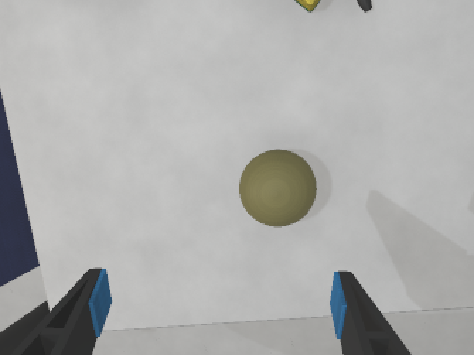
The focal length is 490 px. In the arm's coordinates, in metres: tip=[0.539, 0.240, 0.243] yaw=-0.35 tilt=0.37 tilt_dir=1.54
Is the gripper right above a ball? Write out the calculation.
Ball: at (278, 188)
Going straight down, the gripper lands at: (271, 186)
Gap right in the picture: about 0.005 m
Gap up in the picture: about -0.002 m
Picture right, in the arm's axes = (cos(yaw), sin(yaw)) = (cos(-0.35), sin(-0.35)) = (0.939, -0.343)
Picture up, in the arm's axes = (-sin(yaw), cos(yaw)) = (0.343, 0.939)
Move = gap right * picture right + gap up * picture up = 0.005 * (0.939, -0.343) + (-0.002) * (0.343, 0.939) = (0.004, -0.004) m
Target = tip + move = (0.539, 0.240) + (0.004, -0.004) = (0.543, 0.236) m
Length of the move = sqrt(0.004^2 + (-0.004)^2) = 0.006 m
Lined up (within 0.02 m)? 0.006 < 0.02, so yes
